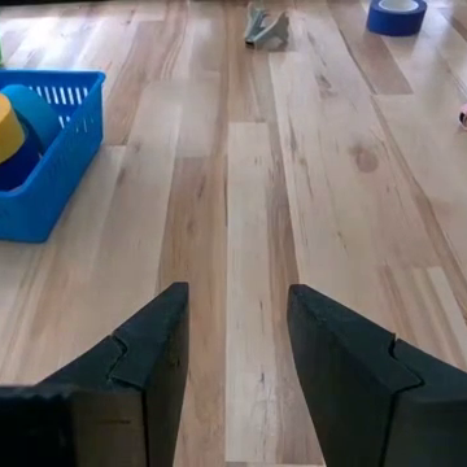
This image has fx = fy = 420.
Input: Is a small rightward camera yaw a good way to centre the blue basket @ (14,214)?
Output: no
Input: Suppose a fan blew on the blue basket @ (14,214) from the side that faces the centre of the picture. Which way would it get pushed, left or right?
Output: left
